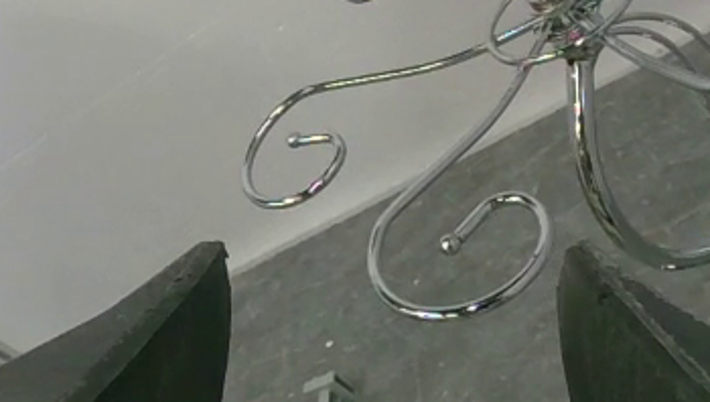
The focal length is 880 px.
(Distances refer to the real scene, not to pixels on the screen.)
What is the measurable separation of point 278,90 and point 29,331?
0.509 meters

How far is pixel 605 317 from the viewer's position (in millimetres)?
113

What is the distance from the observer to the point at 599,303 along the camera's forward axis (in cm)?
11.7

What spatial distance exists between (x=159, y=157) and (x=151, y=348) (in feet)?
2.667

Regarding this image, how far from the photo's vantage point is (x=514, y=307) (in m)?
0.670

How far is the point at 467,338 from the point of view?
2.240 feet

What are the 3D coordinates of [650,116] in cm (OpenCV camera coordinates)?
(24.0, -6.8, 69.5)

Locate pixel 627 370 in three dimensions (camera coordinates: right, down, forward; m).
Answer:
(0.032, 0.020, 0.103)

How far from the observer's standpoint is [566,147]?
29.08 inches

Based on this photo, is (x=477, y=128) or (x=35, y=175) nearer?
(x=477, y=128)

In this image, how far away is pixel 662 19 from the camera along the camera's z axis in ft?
2.308

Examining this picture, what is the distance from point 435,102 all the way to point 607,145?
0.178m

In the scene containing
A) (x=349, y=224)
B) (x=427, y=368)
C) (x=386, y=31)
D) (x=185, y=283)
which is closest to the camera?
(x=185, y=283)

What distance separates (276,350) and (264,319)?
5.2cm

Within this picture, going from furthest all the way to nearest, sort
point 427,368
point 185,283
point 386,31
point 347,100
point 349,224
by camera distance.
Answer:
1. point 349,224
2. point 347,100
3. point 386,31
4. point 427,368
5. point 185,283

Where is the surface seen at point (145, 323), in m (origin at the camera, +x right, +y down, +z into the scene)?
(-0.025, 0.014, 0.106)

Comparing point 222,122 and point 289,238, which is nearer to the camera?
point 222,122

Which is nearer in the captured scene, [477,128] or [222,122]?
[477,128]

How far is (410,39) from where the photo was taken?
77.4cm

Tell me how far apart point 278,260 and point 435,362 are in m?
0.283

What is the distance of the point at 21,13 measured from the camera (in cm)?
78.4

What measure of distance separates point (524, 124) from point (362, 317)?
228 mm

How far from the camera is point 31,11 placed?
78.3 cm
